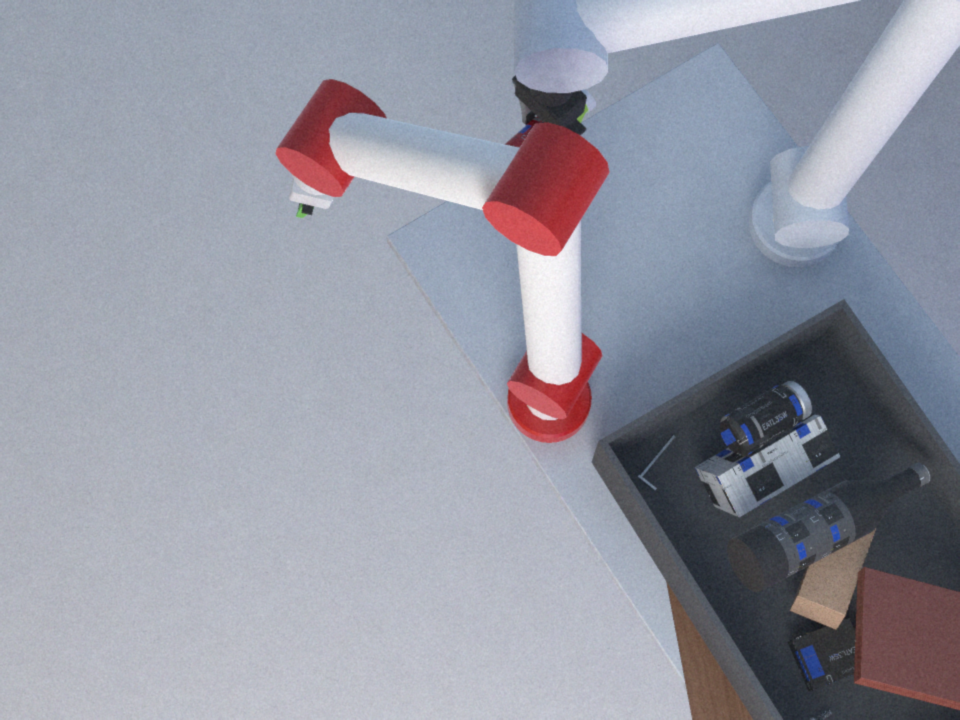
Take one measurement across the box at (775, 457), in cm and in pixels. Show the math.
Real span ≈ 18.5 cm
Edges: (709, 496), (826, 428)
Apparent span = √((826 - 709)² + (496 - 428)²) = 135 px
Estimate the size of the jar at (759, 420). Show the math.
Real span ≈ 12.8 cm
Edges: (725, 441), (806, 393)
Apparent span = √((806 - 725)² + (441 - 393)²) = 94 px
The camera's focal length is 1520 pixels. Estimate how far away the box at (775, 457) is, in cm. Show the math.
Depth = focal length × real span / apparent span = 1520 × 18.5 / 135 = 208.3 cm
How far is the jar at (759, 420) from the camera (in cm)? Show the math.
Depth = focal length × real span / apparent span = 1520 × 12.8 / 94 = 207.0 cm
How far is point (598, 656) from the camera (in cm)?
288.3
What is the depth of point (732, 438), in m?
2.028
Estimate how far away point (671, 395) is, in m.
2.174
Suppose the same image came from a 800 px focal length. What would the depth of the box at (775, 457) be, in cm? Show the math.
Depth = focal length × real span / apparent span = 800 × 18.5 / 135 = 109.6 cm
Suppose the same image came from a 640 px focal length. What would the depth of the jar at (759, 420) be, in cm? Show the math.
Depth = focal length × real span / apparent span = 640 × 12.8 / 94 = 87.1 cm
